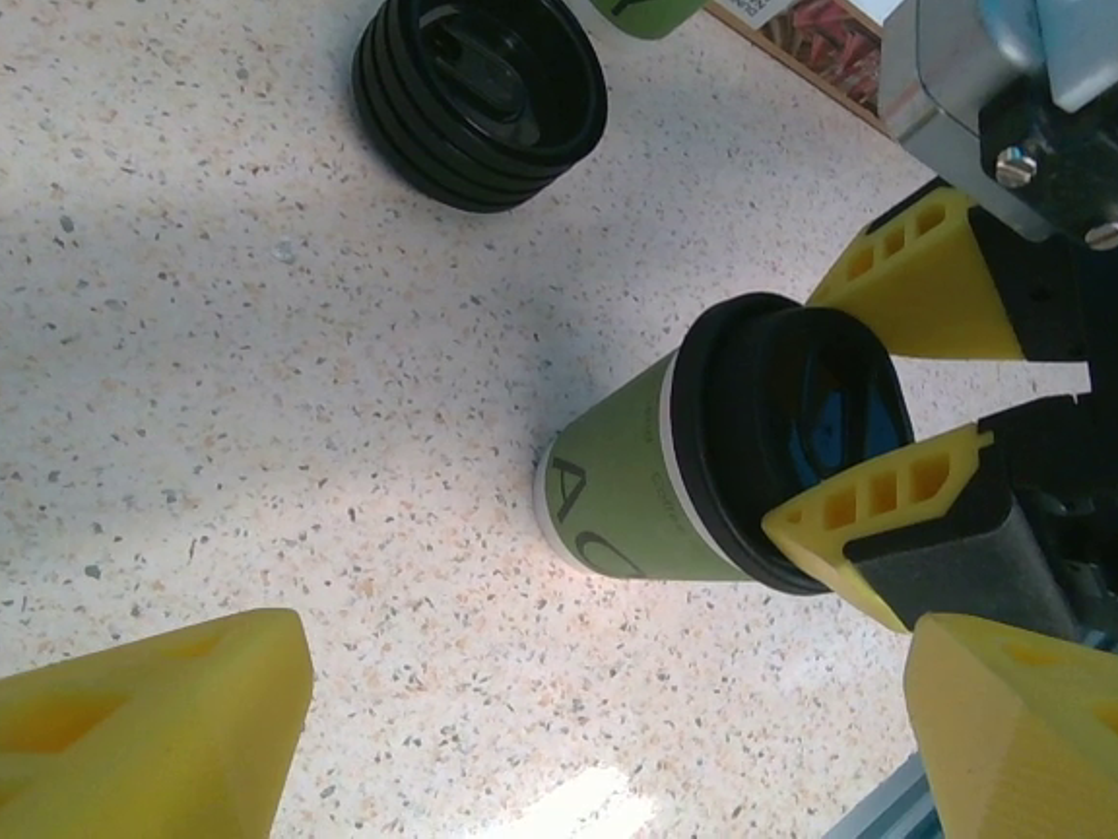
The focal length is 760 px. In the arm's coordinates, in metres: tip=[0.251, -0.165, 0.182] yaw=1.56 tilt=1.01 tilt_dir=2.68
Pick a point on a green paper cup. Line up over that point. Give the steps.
Green paper cup: pixel (779, 393)
Going straight down, the gripper lands at: (284, 667)
Gap right in the picture ≈ 0.084 m
Gap up in the picture ≈ 0.066 m
Picture right, in the arm's axes = (cos(yaw), sin(yaw)) = (cos(1.56), sin(1.56)) = (0.011, 1.000)
Picture up, in the arm's axes = (-sin(yaw), cos(yaw)) = (-1.000, 0.011)
Move = gap right * picture right + gap up * picture up = 0.084 * (0.011, 1.000) + 0.066 * (-1.000, 0.011) = (-0.065, 0.085) m
Target = tip + move = (0.251, -0.165) + (-0.065, 0.085) = (0.186, -0.080) m
Length of the move = sqrt((-0.065)^2 + 0.085^2) = 0.107 m
Lined up before the move (within 0.02 m)? 0.107 >= 0.02, so no
